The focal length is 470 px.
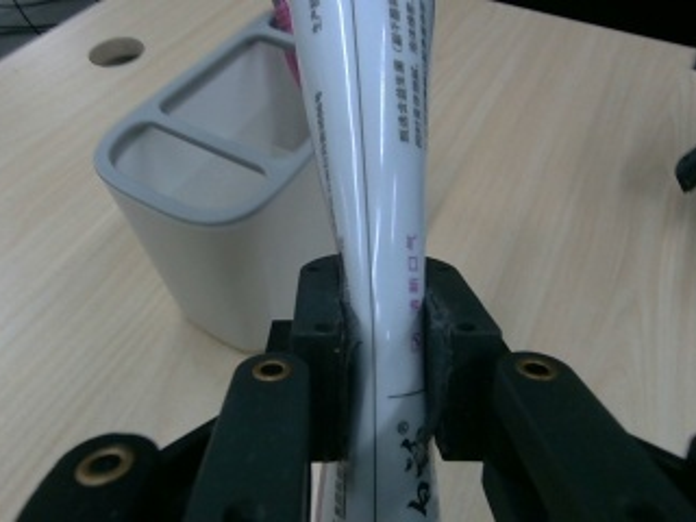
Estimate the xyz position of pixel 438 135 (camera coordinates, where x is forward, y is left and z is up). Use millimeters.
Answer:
(359, -68, 95)

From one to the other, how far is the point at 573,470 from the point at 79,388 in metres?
0.247

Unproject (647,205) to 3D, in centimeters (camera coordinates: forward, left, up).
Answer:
(32.2, -20.2, 3.8)

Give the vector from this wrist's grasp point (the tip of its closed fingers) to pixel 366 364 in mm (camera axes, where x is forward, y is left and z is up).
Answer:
(-28, 4, -11)

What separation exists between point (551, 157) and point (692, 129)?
0.123 m

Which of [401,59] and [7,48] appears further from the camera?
[7,48]

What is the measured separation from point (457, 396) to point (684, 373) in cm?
23.6

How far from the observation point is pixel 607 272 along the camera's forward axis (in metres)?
0.288

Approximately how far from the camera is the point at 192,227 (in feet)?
0.527

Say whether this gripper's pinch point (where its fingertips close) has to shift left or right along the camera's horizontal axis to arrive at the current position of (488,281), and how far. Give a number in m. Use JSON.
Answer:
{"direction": "right", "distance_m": 0.076}

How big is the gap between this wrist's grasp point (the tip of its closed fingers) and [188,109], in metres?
0.146

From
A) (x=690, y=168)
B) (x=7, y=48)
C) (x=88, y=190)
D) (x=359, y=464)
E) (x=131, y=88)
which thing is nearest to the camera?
(x=359, y=464)

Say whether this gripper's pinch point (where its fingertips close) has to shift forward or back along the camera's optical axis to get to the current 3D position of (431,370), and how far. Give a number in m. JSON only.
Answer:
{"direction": "back", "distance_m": 0.029}

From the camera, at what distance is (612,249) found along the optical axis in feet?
0.979

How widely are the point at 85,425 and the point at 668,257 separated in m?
0.344

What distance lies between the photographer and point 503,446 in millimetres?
71

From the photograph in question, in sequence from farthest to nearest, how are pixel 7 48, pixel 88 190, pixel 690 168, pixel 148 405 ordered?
pixel 7 48 → pixel 88 190 → pixel 690 168 → pixel 148 405

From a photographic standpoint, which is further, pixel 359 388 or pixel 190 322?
pixel 190 322

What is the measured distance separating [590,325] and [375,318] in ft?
0.735

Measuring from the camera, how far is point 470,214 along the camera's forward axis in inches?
12.31

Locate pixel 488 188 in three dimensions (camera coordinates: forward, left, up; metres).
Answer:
(0.328, -0.097, 0.050)

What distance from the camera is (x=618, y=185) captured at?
13.07 inches

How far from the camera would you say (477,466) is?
218 millimetres

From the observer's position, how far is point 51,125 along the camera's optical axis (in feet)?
1.174

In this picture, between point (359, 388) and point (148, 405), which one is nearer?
point (359, 388)

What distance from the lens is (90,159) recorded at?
33.5 cm

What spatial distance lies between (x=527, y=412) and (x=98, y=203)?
31.8cm
